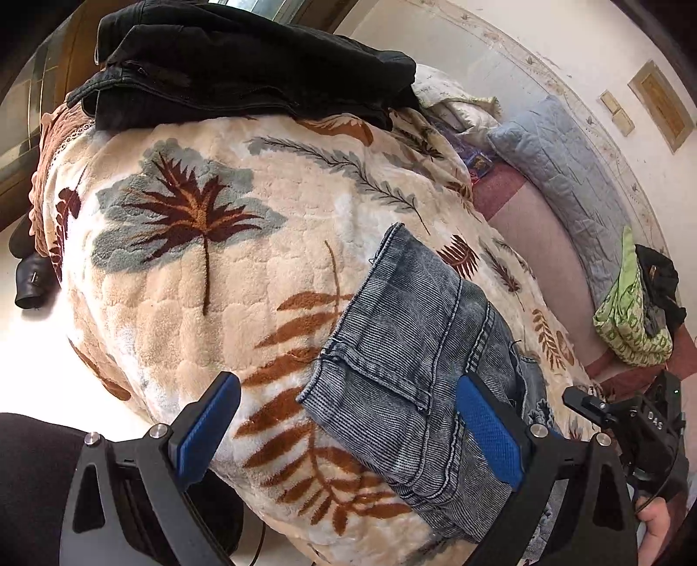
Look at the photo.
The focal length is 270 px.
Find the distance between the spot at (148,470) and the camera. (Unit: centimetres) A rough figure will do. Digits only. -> 4
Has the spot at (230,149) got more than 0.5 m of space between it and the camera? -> Nope.
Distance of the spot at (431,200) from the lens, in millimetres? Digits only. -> 342
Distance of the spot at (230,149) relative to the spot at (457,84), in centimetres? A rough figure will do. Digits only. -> 73
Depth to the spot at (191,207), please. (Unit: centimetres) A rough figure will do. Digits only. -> 14
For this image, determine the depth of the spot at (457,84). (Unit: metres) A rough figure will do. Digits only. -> 0.53
